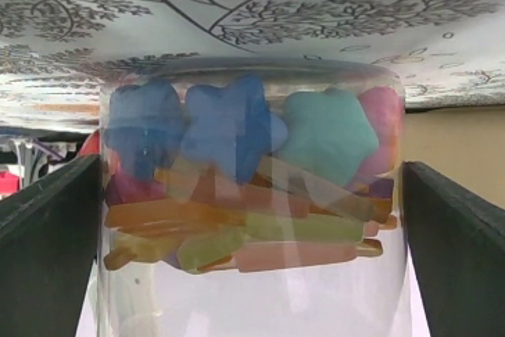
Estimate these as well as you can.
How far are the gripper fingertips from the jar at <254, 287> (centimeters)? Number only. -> 4.3
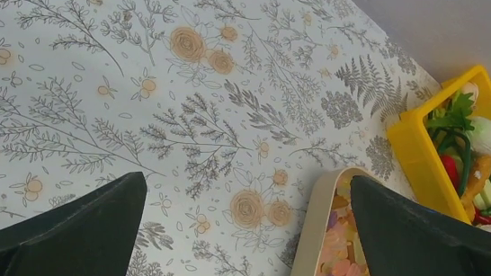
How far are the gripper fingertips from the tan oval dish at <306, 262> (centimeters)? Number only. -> 23.5
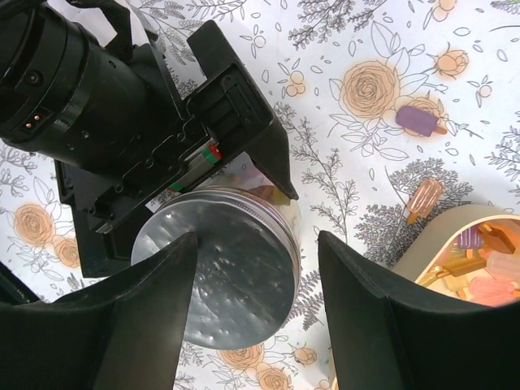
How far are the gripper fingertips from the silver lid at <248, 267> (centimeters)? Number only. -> 1.5
